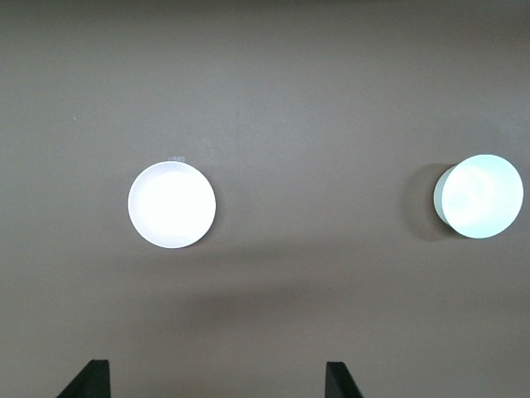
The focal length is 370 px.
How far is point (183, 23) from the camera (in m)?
0.515
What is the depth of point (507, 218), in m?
0.528
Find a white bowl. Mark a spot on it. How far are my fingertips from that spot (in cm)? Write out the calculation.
Where the fingertips would meet: pixel (219, 368), depth ≈ 16.4 cm
White bowl: pixel (478, 197), depth ≈ 54.5 cm
Ahead = object depth - fingertip depth = 54.5 - 16.4 = 38.1 cm
Right of the fingertips ≈ 36.5 cm
Down from the fingertips ≈ -11.2 cm
Straight-line distance = √(ahead² + right² + down²) = √(38.1² + 36.5² + (-11.2)²) = 53.9 cm
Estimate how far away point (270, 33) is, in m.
0.521
